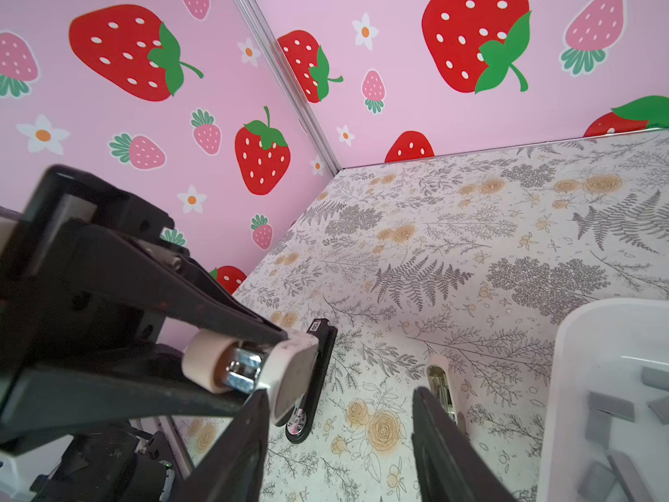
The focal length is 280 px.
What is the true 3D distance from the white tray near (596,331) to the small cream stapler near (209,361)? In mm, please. 308 mm.
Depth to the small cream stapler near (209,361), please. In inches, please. 4.3 in.
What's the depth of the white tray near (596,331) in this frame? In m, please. 0.242 m.
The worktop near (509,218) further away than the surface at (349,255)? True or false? False.
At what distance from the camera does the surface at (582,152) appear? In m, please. 0.440 m.
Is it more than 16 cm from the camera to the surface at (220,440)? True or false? False.
